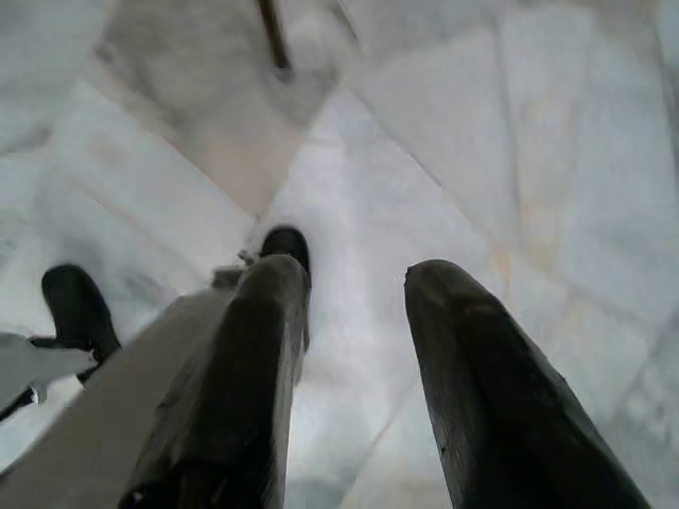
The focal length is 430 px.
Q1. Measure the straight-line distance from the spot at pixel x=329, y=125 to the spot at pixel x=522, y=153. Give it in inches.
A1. 11.1 in

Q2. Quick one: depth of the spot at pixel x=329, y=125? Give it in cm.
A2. 61.2 cm

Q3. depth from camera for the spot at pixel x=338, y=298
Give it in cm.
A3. 64.1 cm

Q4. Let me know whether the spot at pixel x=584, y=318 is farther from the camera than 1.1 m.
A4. No

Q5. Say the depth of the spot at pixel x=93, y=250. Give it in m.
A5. 0.626 m

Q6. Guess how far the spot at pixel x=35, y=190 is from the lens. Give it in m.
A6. 0.613 m

